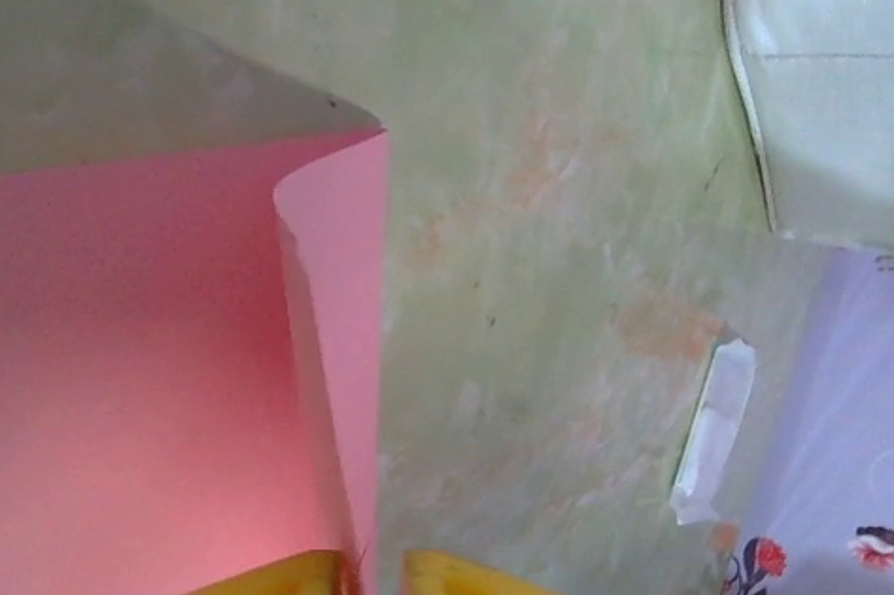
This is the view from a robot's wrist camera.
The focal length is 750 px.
required lateral move for the pink paper near (121, 441) ... Left
forward gap from the jaw tips along the gripper's pointing direction to the pink paper near (121, 441) ... 2.7 centimetres
